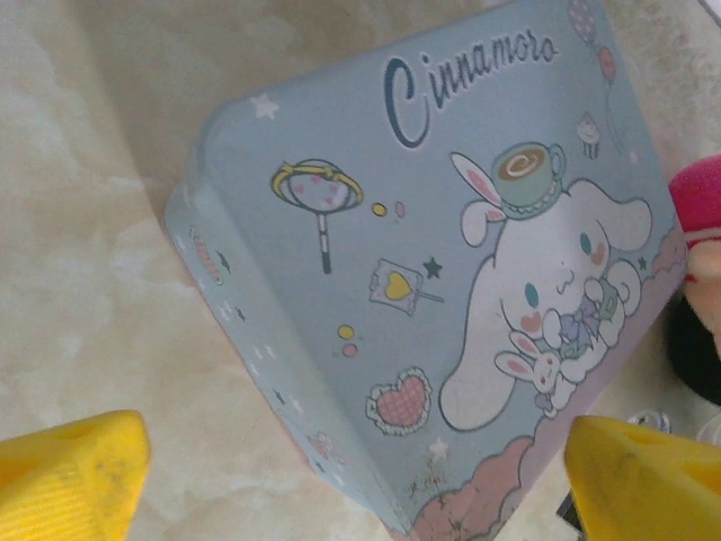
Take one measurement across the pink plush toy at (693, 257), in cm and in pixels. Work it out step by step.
Physical size ~ 15.2 cm
Opposite edges: (693, 165), (693, 389)
Apparent size = 389 - 165 = 224 px
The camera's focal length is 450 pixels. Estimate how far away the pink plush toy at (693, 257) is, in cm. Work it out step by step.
Depth = focal length * physical size / apparent size = 450 * 15.2 / 224 = 30.5 cm
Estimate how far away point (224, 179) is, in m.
0.09
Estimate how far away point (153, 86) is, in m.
0.16
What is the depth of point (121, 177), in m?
0.15
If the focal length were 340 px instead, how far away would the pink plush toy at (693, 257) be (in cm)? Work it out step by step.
Depth = focal length * physical size / apparent size = 340 * 15.2 / 224 = 23.1 cm
